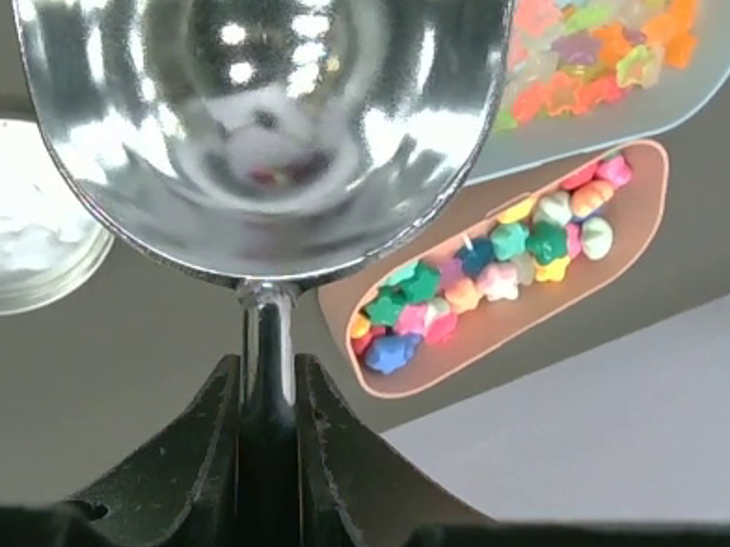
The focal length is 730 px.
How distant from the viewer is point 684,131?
1.475 ft

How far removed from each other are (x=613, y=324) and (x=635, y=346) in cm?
9.5

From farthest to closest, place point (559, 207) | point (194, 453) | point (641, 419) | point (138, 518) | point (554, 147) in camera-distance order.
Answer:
point (641, 419)
point (559, 207)
point (554, 147)
point (194, 453)
point (138, 518)

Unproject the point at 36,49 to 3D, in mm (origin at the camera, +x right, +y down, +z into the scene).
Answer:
(-47, -32, 100)

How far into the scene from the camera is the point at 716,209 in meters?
0.525

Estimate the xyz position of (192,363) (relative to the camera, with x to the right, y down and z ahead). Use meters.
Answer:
(-0.089, 0.047, 0.371)

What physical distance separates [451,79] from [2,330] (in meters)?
0.264

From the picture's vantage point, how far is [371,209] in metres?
0.109

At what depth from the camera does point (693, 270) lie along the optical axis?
1.859 ft

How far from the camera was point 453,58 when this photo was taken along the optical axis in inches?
4.12

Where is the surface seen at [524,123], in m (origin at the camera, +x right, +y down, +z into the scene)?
(0.073, -0.070, 0.347)

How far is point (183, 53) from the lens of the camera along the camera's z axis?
103 millimetres

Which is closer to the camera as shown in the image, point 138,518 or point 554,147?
point 138,518

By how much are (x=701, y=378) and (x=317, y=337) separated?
374 millimetres

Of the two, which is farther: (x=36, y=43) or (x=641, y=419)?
(x=641, y=419)

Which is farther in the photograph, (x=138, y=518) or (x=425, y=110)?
(x=425, y=110)

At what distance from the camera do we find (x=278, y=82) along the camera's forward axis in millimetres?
106

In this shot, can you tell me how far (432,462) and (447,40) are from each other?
47.3 centimetres

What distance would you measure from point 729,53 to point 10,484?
0.413 metres

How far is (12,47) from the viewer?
0.766ft

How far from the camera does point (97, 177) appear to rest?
0.106 meters

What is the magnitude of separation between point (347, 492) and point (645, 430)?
0.546 metres

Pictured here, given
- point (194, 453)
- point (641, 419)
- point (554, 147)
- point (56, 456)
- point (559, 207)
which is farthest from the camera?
point (641, 419)
